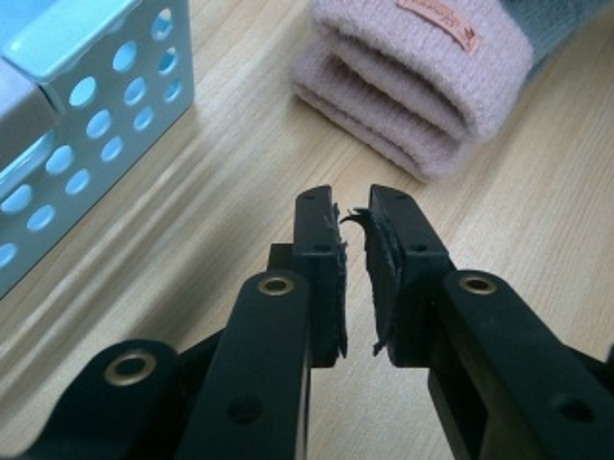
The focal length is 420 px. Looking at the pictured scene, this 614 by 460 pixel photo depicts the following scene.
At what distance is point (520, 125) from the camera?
0.647ft

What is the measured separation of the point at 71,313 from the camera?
0.463 ft

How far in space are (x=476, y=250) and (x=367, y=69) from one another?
3.37 inches

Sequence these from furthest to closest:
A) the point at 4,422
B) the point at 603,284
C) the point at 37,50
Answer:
the point at 603,284, the point at 4,422, the point at 37,50

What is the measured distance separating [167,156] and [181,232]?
32mm

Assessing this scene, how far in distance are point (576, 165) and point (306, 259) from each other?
17.4 cm

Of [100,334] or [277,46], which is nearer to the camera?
[100,334]

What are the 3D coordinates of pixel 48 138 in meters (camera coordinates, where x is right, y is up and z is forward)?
(-0.065, 0.023, 0.107)

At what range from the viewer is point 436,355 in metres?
0.081

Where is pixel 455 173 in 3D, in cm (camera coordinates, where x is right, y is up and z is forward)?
(6.6, 2.5, 18.2)

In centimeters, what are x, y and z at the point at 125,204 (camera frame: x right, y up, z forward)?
(-6.7, 1.0, 15.6)

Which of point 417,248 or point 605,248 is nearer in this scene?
point 417,248

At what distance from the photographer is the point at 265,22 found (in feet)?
0.632

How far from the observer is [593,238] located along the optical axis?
0.183 metres

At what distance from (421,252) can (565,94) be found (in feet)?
0.594

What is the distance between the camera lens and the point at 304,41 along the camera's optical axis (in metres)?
0.193

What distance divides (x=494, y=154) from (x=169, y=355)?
17.3cm

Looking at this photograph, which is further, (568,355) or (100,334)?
(100,334)

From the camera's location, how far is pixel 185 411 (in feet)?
0.216

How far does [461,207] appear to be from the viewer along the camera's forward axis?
17.7 centimetres

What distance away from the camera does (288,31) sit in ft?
0.633

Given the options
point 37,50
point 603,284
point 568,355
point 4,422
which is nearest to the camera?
point 568,355

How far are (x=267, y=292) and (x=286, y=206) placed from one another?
0.303 ft
